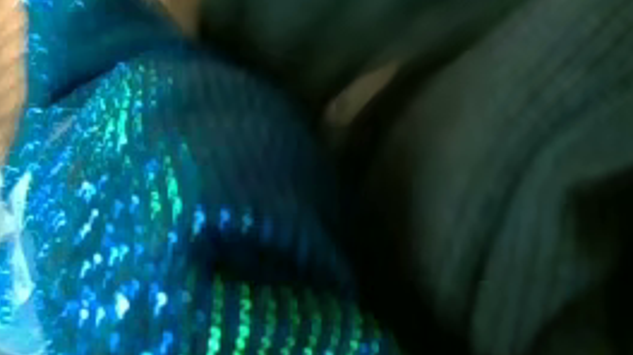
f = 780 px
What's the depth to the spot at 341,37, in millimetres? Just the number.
239
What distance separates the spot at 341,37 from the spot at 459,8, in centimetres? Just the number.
4.0
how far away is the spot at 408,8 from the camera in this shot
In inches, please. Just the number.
8.8
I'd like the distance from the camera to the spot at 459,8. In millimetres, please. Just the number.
216
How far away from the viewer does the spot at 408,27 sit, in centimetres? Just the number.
22.6
